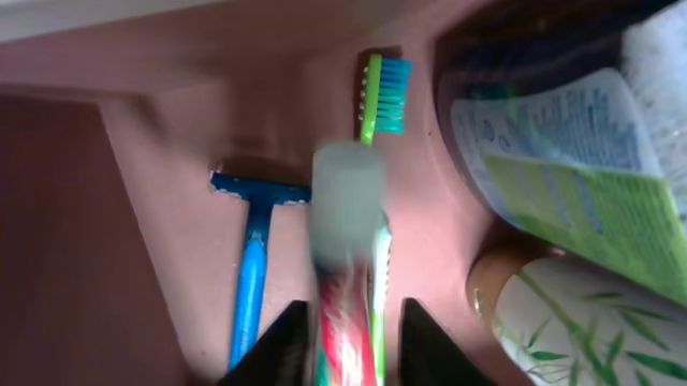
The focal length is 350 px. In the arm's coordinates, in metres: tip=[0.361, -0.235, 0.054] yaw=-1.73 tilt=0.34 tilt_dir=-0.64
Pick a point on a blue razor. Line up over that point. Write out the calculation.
Blue razor: pixel (254, 267)
Going straight down, the gripper lands at: (342, 316)
Error right in the image ~ -0.028 m
Error up in the image ~ -0.006 m, after correcting for the viewing angle (in raw pixels, the point is above the landing spot)
Image right, in the arm's axes = (cos(yaw), sin(yaw)) = (cos(-1.73), sin(-1.73)) = (-0.159, -0.987)
Image up, in the arm's axes = (-sin(yaw), cos(yaw)) = (0.987, -0.159)
Move = error right * image right + error up * image up = -0.028 * (-0.159, -0.987) + (-0.006) * (0.987, -0.159) = (-0.001, 0.029) m
Goal = tip + move = (0.361, -0.235) + (-0.001, 0.029) = (0.360, -0.206) m
Length of the move = sqrt((-0.001)**2 + 0.029**2) = 0.029 m
Already lined up (within 0.02 m)? 0.029 >= 0.02, so no
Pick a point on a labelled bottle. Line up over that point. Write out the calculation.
Labelled bottle: pixel (568, 171)
Going straight down, the gripper lands at: (342, 316)
Error right in the image ~ 0.055 m
Error up in the image ~ 0.041 m
Image right, in the arm's axes = (cos(yaw), sin(yaw)) = (cos(-1.73), sin(-1.73)) = (-0.159, -0.987)
Image up, in the arm's axes = (-sin(yaw), cos(yaw)) = (0.987, -0.159)
Move = error right * image right + error up * image up = 0.055 * (-0.159, -0.987) + 0.041 * (0.987, -0.159) = (0.032, -0.061) m
Goal = tip + move = (0.361, -0.235) + (0.032, -0.061) = (0.393, -0.296) m
Length of the move = sqrt(0.032**2 + (-0.061)**2) = 0.069 m
Already lined up (within 0.02 m)? 0.069 >= 0.02, so no
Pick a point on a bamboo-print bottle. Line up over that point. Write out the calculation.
Bamboo-print bottle: pixel (581, 321)
Going straight down, the gripper lands at: (342, 316)
Error right in the image ~ 0.076 m
Error up in the image ~ -0.008 m
Image right, in the arm's axes = (cos(yaw), sin(yaw)) = (cos(-1.73), sin(-1.73)) = (-0.159, -0.987)
Image up, in the arm's axes = (-sin(yaw), cos(yaw)) = (0.987, -0.159)
Move = error right * image right + error up * image up = 0.076 * (-0.159, -0.987) + (-0.008) * (0.987, -0.159) = (-0.020, -0.074) m
Goal = tip + move = (0.361, -0.235) + (-0.020, -0.074) = (0.341, -0.309) m
Length of the move = sqrt((-0.020)**2 + (-0.074)**2) = 0.077 m
Already lined up (within 0.02 m)? 0.077 >= 0.02, so no
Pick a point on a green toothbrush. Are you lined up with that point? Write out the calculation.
Green toothbrush: pixel (382, 97)
Going straight down, the gripper lands at: (342, 316)
Error right in the image ~ 0.024 m
Error up in the image ~ 0.065 m
Image right, in the arm's axes = (cos(yaw), sin(yaw)) = (cos(-1.73), sin(-1.73)) = (-0.159, -0.987)
Image up, in the arm's axes = (-sin(yaw), cos(yaw)) = (0.987, -0.159)
Move = error right * image right + error up * image up = 0.024 * (-0.159, -0.987) + 0.065 * (0.987, -0.159) = (0.060, -0.034) m
Goal = tip + move = (0.361, -0.235) + (0.060, -0.034) = (0.421, -0.269) m
Length of the move = sqrt(0.060**2 + (-0.034)**2) = 0.069 m
Lined up (within 0.02 m)? 0.069 >= 0.02, so no
